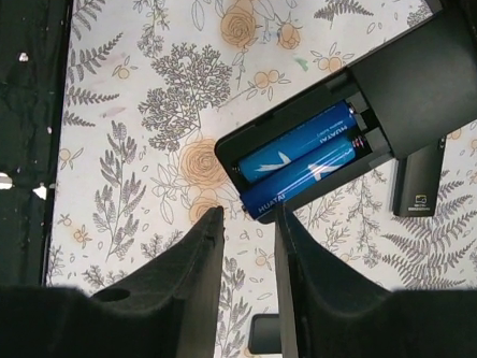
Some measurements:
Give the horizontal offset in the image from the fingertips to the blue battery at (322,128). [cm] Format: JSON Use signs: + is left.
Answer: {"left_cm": -2.5}
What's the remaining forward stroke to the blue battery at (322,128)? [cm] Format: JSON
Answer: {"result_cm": 1.9}
